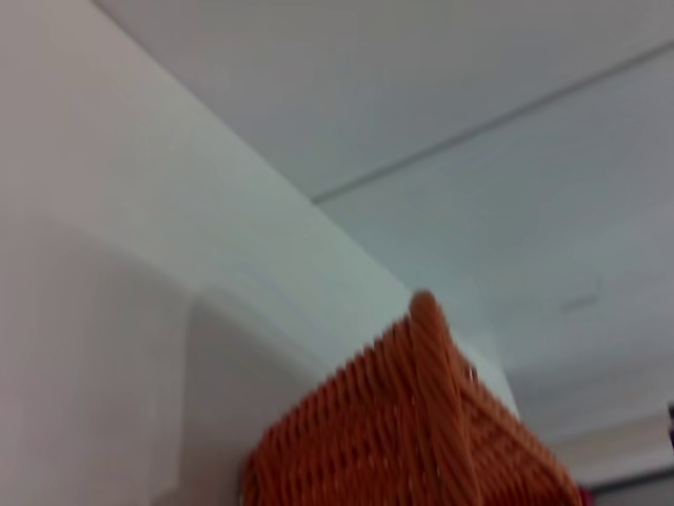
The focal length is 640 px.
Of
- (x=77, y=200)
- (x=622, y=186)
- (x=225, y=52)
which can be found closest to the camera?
(x=77, y=200)

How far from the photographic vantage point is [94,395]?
0.20m

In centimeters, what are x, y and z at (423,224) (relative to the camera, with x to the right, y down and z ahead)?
(7.4, -2.5, 50.6)

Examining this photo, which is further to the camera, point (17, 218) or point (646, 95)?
point (646, 95)

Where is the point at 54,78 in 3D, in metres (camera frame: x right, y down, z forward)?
(-0.107, -0.069, 0.252)

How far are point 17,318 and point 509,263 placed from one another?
47.4 centimetres

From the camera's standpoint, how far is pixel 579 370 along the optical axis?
91.9cm

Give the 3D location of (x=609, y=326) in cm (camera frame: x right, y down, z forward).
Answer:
(33.6, 8.5, 78.0)

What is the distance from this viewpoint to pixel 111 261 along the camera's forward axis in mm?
239

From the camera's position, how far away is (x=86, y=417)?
199mm

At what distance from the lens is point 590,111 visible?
1.373ft

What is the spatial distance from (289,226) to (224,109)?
0.09m

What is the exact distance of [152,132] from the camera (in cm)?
30.3

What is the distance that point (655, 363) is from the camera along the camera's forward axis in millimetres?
945

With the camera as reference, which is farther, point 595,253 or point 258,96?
point 595,253

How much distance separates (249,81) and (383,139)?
0.330 feet

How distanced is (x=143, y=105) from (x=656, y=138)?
35.4cm

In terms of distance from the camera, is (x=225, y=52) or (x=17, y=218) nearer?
(x=17, y=218)

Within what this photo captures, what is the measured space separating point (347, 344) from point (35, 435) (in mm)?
261

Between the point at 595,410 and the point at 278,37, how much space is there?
37.55 inches

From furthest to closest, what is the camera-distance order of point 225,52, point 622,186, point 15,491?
point 622,186 > point 225,52 > point 15,491

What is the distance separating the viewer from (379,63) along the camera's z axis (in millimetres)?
354

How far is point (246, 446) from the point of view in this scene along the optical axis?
27.1 cm
